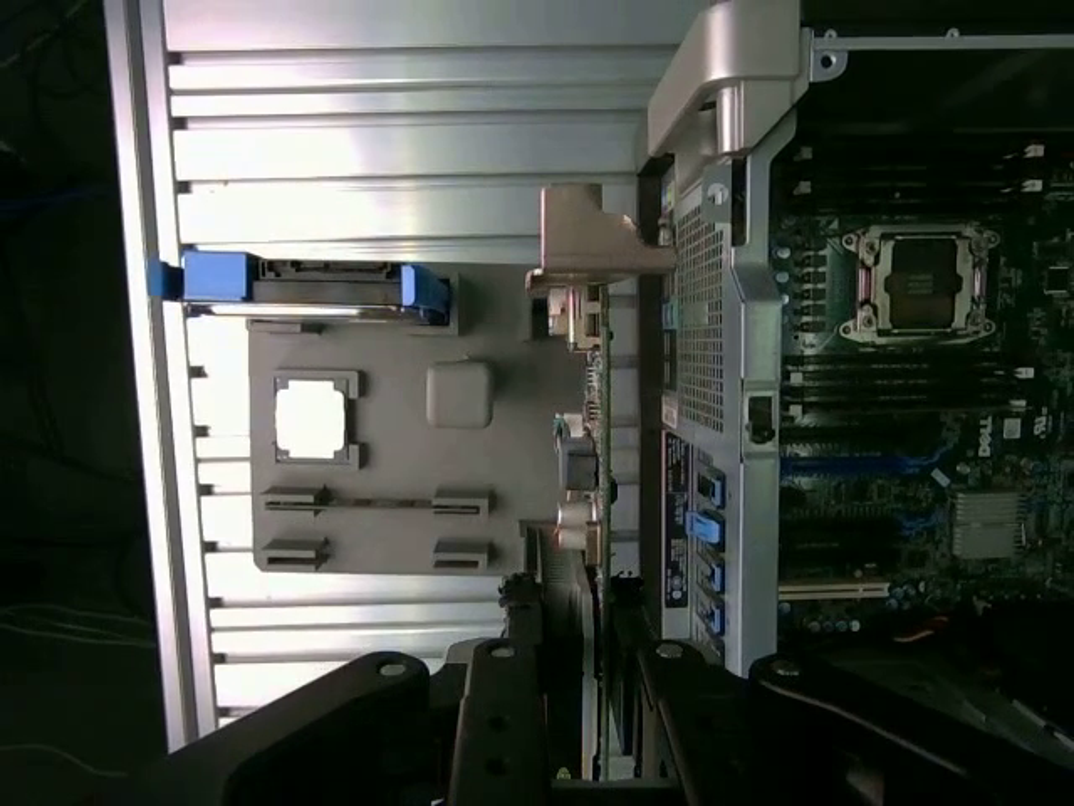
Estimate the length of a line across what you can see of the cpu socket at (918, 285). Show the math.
True size: about 7.3 cm
Edge pixels: (917, 225), (919, 340)
Apparent size = sqrt((919 - 917)^2 + (340 - 225)^2) = 115 px
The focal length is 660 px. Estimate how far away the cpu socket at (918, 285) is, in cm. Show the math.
Depth = focal length * true size / apparent size = 660 * 7.3 / 115 = 41.9 cm
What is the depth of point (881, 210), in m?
0.412
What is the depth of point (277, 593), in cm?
45.8
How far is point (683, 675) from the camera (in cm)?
10.4
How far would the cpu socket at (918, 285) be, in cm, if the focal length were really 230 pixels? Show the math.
Depth = focal length * true size / apparent size = 230 * 7.3 / 115 = 14.6 cm
